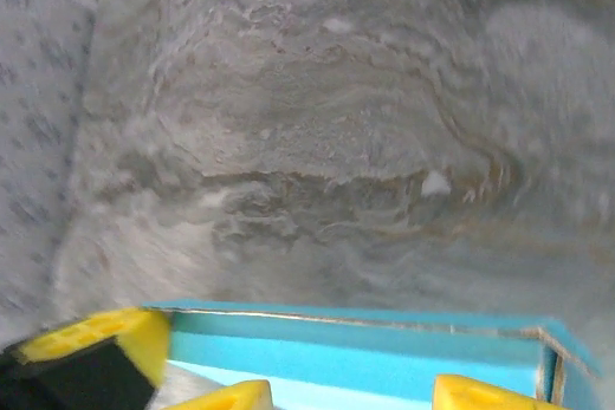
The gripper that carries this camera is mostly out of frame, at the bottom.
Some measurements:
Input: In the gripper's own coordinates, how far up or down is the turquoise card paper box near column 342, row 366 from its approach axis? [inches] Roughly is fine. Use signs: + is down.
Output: 2
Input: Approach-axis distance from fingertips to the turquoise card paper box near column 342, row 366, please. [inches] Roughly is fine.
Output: 3
